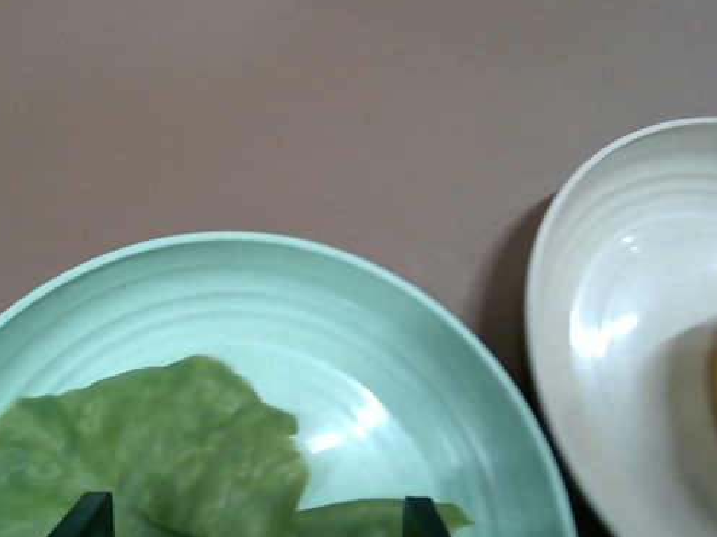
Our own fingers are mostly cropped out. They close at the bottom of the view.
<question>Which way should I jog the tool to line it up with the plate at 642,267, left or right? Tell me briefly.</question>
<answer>Should be right.</answer>
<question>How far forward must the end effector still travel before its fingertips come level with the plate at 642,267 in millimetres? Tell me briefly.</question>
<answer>Estimated 61 millimetres.</answer>
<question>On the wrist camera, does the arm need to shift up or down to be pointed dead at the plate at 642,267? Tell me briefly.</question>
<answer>Needs to go up.</answer>
